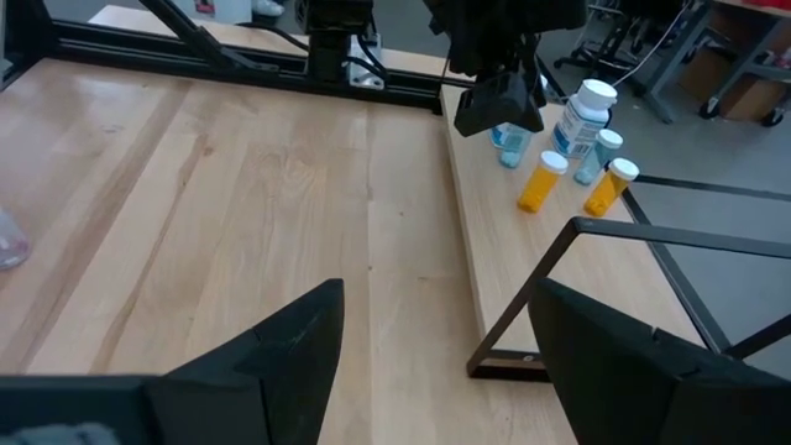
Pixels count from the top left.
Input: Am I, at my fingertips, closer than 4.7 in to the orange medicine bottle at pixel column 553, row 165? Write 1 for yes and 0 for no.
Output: 0
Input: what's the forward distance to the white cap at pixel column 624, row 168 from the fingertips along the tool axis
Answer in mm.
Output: Around 283 mm to go.
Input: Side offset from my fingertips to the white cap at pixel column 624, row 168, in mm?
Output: Close to 208 mm right.
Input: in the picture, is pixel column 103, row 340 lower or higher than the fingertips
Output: In the picture, pixel column 103, row 340 appears lower than the fingertips.
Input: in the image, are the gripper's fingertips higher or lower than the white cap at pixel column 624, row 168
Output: In the image, the gripper's fingertips appear lower than the white cap at pixel column 624, row 168.
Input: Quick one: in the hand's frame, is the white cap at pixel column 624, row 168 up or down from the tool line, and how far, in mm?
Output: Move 29 mm down.
